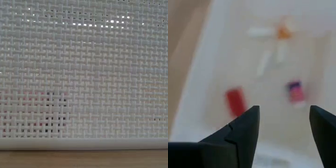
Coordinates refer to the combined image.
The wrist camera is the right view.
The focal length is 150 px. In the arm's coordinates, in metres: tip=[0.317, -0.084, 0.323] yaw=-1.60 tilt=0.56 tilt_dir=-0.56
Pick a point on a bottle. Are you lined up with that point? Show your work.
Bottle: pixel (235, 100)
Spot straight below the gripper: (234, 107)
Gap right in the picture ≈ 0.003 m
Gap up in the picture ≈ 0.019 m
Picture right, in the arm's axes = (cos(yaw), sin(yaw)) = (cos(-1.60), sin(-1.60)) = (-0.029, -1.000)
Picture up, in the arm's axes = (-sin(yaw), cos(yaw)) = (1.000, -0.029)
Move = gap right × picture right + gap up × picture up = 0.003 × (-0.029, -1.000) + 0.019 × (1.000, -0.029) = (0.019, -0.004) m
Target = tip + move = (0.317, -0.084) + (0.019, -0.004) = (0.336, -0.088) m
Distance to move = √(0.019² + (-0.004)²) = 0.019 m
Lined up (within 0.02 m)? 0.019 < 0.02, so yes
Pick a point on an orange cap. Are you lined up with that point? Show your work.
Orange cap: pixel (283, 32)
Spot straight below the gripper: (234, 107)
Gap right in the picture ≈ 0.155 m
Gap up in the picture ≈ 0.243 m
Picture right, in the arm's axes = (cos(yaw), sin(yaw)) = (cos(-1.60), sin(-1.60)) = (-0.029, -1.000)
Picture up, in the arm's axes = (-sin(yaw), cos(yaw)) = (1.000, -0.029)
Move = gap right × picture right + gap up × picture up = 0.155 × (-0.029, -1.000) + 0.243 × (1.000, -0.029) = (0.239, -0.162) m
Target = tip + move = (0.317, -0.084) + (0.239, -0.162) = (0.556, -0.246) m
Distance to move = √(0.239² + (-0.162)²) = 0.289 m
Lined up (within 0.02 m)? 0.289 ≥ 0.02, so no
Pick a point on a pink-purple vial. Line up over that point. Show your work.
Pink-purple vial: pixel (295, 91)
Spot straight below the gripper: (234, 107)
Gap right in the picture ≈ 0.190 m
Gap up in the picture ≈ 0.050 m
Picture right, in the arm's axes = (cos(yaw), sin(yaw)) = (cos(-1.60), sin(-1.60)) = (-0.029, -1.000)
Picture up, in the arm's axes = (-sin(yaw), cos(yaw)) = (1.000, -0.029)
Move = gap right × picture right + gap up × picture up = 0.190 × (-0.029, -1.000) + 0.050 × (1.000, -0.029) = (0.044, -0.191) m
Target = tip + move = (0.317, -0.084) + (0.044, -0.191) = (0.361, -0.275) m
Distance to move = √(0.044² + (-0.191)²) = 0.196 m
Lined up to begin with (within 0.02 m)? 0.196 ≥ 0.02, so no
